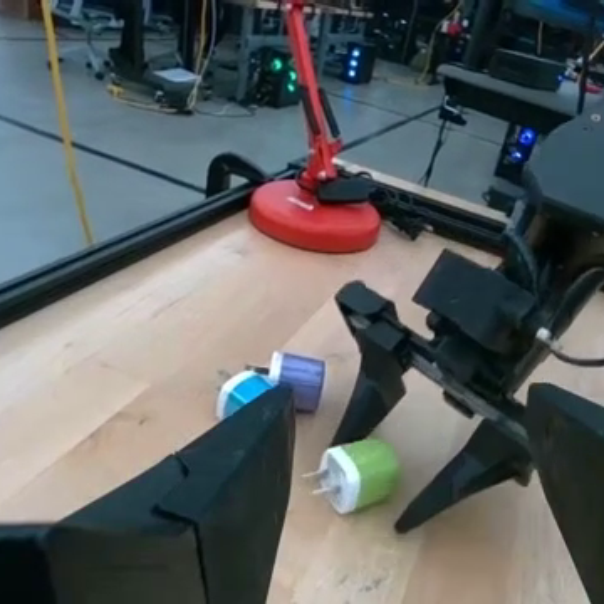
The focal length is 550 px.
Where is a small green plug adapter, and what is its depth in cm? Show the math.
Pixel: (358, 473)
Endpoints: (319, 485), (397, 466)
Size in the image = √((397 − 319)² + (485 − 466)²) = 80 px
True size ≈ 4.4 cm
Depth = focal length × true size / size in the image = 550 × 4.4 / 80 = 30.2 cm
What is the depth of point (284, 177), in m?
0.665
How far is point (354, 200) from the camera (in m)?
0.614
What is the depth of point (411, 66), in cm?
535.5
